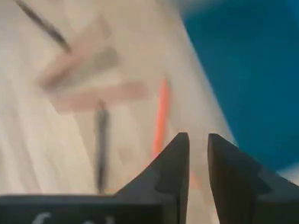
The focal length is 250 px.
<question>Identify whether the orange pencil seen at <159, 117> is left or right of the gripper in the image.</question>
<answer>Left.</answer>
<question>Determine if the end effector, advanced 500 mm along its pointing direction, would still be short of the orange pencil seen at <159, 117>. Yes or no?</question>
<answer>No.</answer>
